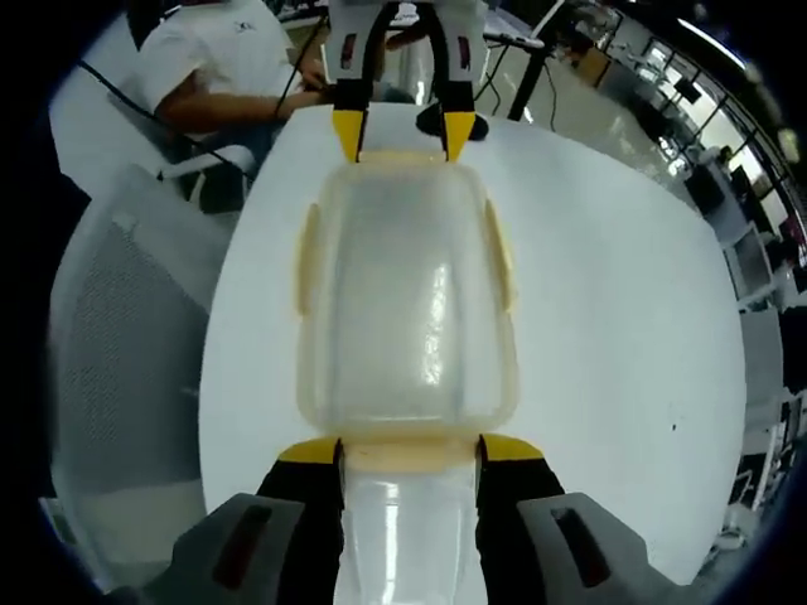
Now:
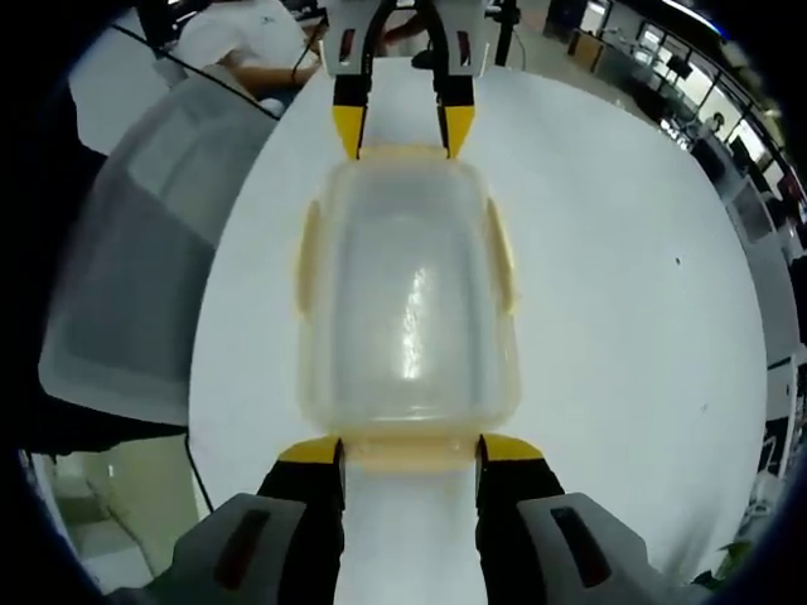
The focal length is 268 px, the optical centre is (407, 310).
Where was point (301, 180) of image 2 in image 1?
[271, 397]
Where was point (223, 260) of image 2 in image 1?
[211, 477]
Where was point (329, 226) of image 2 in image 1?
moved
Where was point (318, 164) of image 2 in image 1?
[287, 371]
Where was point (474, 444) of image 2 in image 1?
on the gripper
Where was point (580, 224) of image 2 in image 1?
[588, 443]
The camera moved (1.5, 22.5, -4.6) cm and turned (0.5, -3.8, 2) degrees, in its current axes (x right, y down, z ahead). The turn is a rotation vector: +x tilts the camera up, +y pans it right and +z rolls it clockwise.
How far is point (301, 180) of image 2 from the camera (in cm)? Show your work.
In image 1: (271, 397)
Lens distortion: too large to triangulate
Depth by eye ≈ 25.6 cm
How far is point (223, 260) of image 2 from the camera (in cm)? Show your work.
In image 1: (211, 477)
Lens distortion: too large to triangulate
Depth by eye ≈ 22.8 cm
